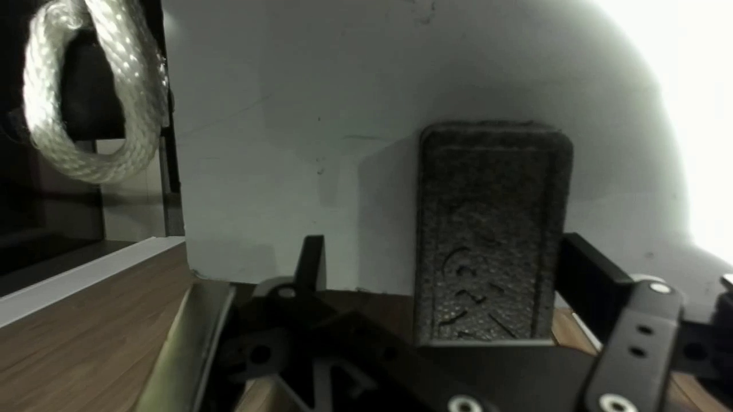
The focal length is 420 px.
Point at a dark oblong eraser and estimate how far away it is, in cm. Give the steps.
Pixel: (495, 163)
Edge pixels: (417, 231), (561, 235)
Size in pixels = sqrt((561 - 417)^2 + (235 - 231)^2) = 144 px
True size: about 4.9 cm
Distance = focal length * true size / size in pixels = 420 * 4.9 / 144 = 14.3 cm
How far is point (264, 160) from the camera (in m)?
0.19
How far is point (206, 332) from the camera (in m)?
0.10
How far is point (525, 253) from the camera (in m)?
0.15
